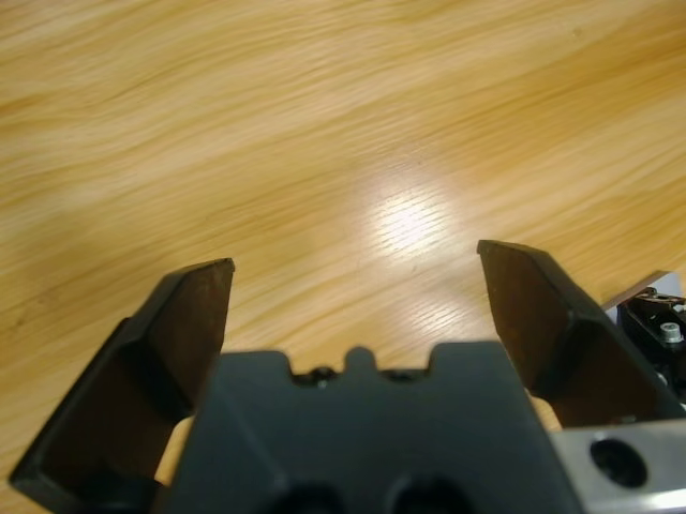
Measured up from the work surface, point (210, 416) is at 6 inches.
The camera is 8 inches above the work surface.
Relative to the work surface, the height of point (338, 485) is 7 inches.
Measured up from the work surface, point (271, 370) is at 6 inches.
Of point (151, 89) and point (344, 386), point (344, 386) is higher.
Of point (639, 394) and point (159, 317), point (639, 394) is higher.
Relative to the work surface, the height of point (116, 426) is 5 inches.
